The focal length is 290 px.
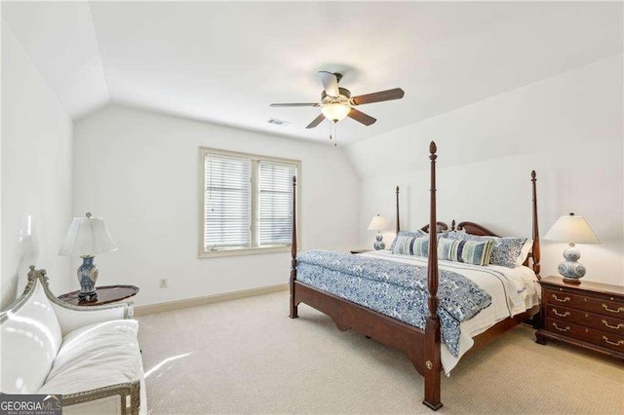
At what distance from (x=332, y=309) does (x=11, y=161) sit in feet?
9.25

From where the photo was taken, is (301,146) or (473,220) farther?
(301,146)

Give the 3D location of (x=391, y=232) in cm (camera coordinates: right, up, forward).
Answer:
(152, -48, 552)

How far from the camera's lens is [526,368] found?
8.27ft

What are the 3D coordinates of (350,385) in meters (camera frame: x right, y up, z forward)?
(0.31, -1.42, 2.30)

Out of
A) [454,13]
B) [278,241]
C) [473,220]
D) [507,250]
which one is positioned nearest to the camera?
[454,13]

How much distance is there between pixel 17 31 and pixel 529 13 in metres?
3.21

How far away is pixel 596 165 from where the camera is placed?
3154 millimetres

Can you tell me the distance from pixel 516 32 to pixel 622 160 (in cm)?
207

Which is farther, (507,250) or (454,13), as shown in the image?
(507,250)

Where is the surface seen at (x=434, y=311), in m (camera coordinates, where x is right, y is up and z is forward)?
(0.88, -0.75, 2.08)

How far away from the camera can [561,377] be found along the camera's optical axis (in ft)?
7.79

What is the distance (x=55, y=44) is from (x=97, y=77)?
83 centimetres

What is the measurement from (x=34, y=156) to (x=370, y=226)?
4589 mm

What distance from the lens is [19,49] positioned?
180 centimetres

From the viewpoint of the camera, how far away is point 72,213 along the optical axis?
3.45 meters

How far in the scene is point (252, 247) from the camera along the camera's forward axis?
482cm

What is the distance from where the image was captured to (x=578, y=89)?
2.79 meters

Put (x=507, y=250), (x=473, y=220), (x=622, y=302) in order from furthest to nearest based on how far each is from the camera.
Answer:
(x=473, y=220) > (x=507, y=250) > (x=622, y=302)

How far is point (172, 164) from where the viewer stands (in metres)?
4.11

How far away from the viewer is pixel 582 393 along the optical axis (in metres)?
2.17

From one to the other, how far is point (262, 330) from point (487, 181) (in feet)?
12.0
